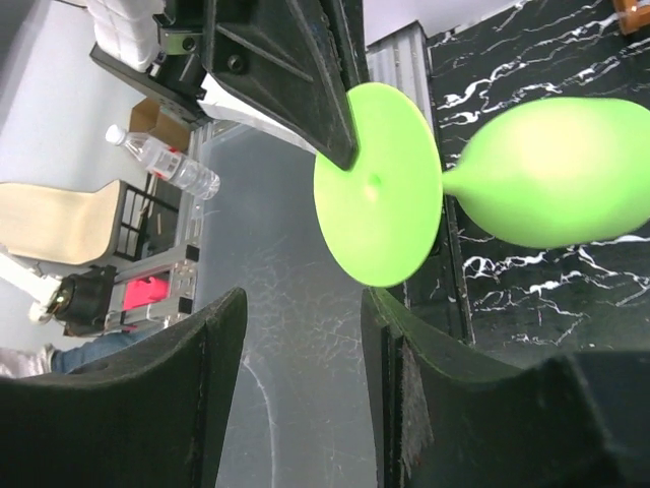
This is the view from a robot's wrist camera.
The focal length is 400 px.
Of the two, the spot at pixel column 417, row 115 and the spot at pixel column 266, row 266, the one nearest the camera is the spot at pixel column 417, row 115.
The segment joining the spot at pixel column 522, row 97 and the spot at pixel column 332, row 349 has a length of 422 mm.
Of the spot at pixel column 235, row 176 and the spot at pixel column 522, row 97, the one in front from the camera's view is the spot at pixel column 522, row 97.
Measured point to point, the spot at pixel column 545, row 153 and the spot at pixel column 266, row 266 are 561 mm apart.
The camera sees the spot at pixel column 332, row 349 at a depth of 561 mm.
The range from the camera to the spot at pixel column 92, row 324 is 896 mm.
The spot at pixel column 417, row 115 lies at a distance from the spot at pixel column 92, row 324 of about 975 mm.
